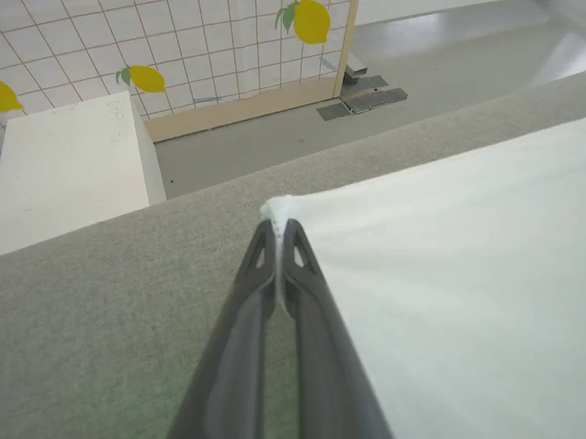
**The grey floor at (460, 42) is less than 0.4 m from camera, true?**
No.

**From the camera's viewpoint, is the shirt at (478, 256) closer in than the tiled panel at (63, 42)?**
Yes.

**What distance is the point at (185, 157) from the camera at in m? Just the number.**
0.656

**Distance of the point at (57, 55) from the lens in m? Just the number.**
0.437

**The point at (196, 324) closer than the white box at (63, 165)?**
Yes.

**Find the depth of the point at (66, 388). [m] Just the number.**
0.109

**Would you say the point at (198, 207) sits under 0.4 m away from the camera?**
Yes.

